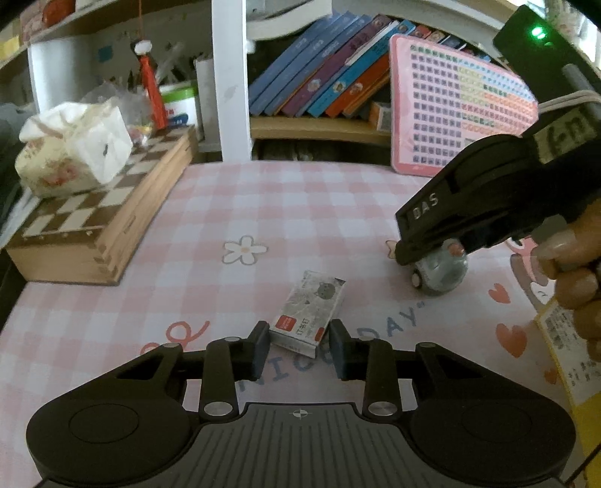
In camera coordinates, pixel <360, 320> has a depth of 18.9 cm.
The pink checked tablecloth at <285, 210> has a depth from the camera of 28.4 cm.
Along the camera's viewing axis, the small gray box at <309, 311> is 15.7 cm out.
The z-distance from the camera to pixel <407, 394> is 14.3 cm.
